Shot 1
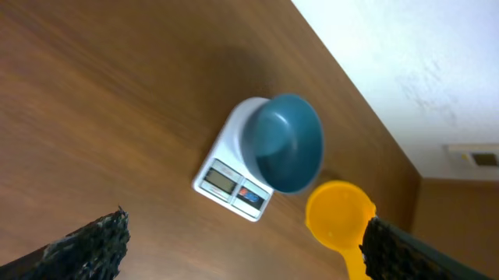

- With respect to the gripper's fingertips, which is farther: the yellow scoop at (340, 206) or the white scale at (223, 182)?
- the white scale
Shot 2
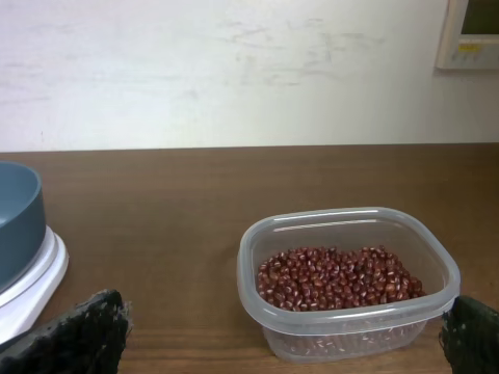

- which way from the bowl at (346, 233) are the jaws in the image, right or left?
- left
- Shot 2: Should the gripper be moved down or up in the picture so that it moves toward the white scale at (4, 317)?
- down
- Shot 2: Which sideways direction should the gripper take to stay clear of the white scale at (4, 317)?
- right
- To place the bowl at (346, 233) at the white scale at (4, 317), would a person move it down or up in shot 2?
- down
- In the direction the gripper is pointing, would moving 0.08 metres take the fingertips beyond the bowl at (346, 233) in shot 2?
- no
